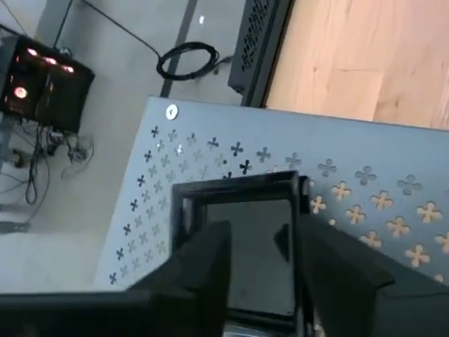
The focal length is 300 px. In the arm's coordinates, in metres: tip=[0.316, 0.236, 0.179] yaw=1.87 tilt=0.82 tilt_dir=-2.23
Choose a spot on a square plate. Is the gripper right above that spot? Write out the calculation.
Square plate: pixel (245, 247)
Where the gripper would land: (279, 228)
Offset right in the image ~ -0.016 m
Offset up in the image ~ -0.007 m
Image right, in the arm's axes = (cos(yaw), sin(yaw)) = (cos(1.87), sin(1.87)) = (-0.295, 0.956)
Image up, in the arm's axes = (-sin(yaw), cos(yaw)) = (-0.956, -0.295)
Move = offset right * image right + offset up * image up = -0.016 * (-0.295, 0.956) + (-0.007) * (-0.956, -0.295) = (0.011, -0.013) m
Goal = tip + move = (0.316, 0.236) + (0.011, -0.013) = (0.327, 0.223) m
Distance to move = sqrt(0.011**2 + (-0.013)**2) = 0.017 m
Lined up (within 0.02 m)? 0.017 < 0.02, so yes
